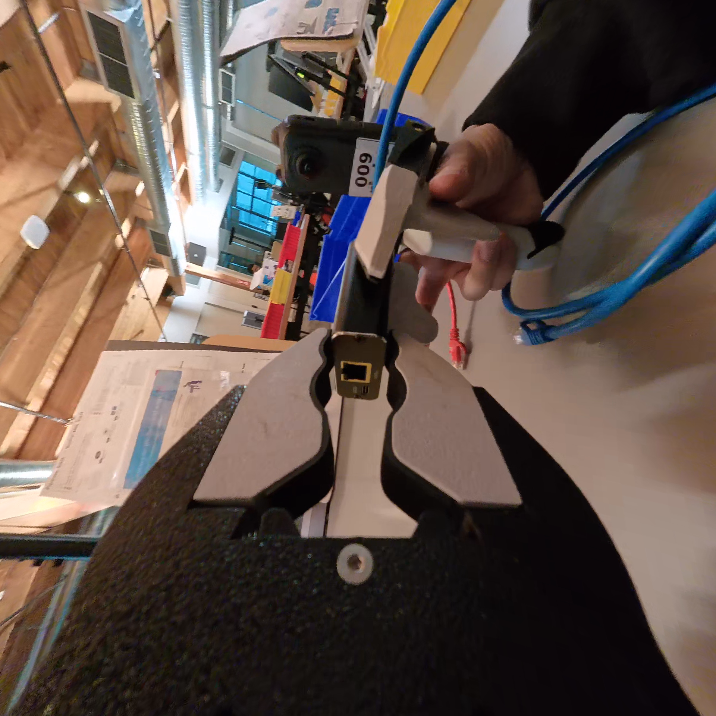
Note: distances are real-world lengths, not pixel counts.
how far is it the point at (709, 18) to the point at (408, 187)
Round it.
0.16 m
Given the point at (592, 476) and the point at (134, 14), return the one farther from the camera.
the point at (134, 14)
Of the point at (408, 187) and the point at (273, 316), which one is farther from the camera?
the point at (273, 316)
